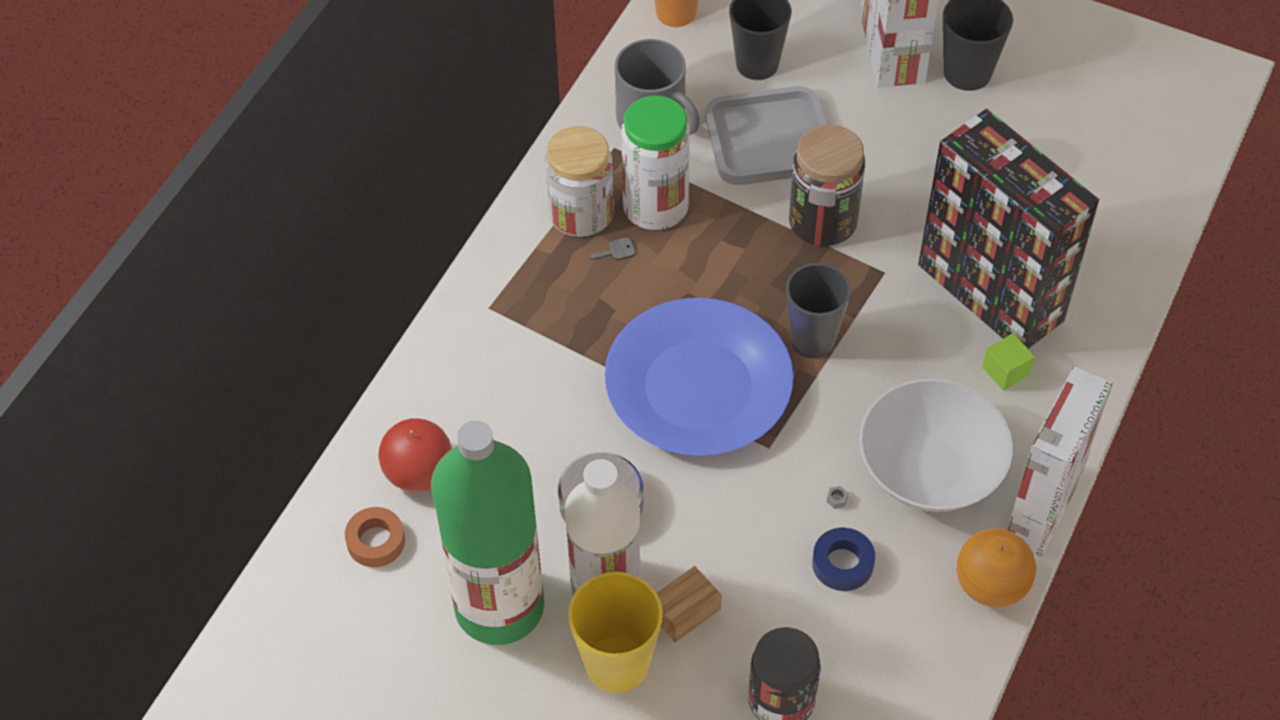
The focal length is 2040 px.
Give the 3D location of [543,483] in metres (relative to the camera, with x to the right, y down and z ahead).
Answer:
(-0.097, 0.124, 2.051)

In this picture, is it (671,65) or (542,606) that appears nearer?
(542,606)

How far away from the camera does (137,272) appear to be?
2106 millimetres

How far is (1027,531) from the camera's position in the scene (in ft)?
6.477

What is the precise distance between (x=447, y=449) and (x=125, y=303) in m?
0.383

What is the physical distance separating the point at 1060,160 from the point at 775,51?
0.342m

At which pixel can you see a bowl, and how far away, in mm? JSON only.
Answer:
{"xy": [935, 444], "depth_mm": 2068}

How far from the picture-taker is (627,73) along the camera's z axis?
2299mm

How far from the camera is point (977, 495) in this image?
6.592 feet

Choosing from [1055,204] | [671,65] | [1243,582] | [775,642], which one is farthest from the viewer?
[1243,582]

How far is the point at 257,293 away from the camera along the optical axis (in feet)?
7.812

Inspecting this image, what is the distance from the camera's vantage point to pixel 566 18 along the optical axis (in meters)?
3.655

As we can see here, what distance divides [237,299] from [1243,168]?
187.2 centimetres

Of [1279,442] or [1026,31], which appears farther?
[1279,442]

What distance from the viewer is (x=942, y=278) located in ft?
7.125

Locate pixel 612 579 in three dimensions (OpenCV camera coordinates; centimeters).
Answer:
(-2.5, 20.2, 188.0)

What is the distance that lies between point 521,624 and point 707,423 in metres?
0.301

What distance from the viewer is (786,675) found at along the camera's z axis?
5.996 ft
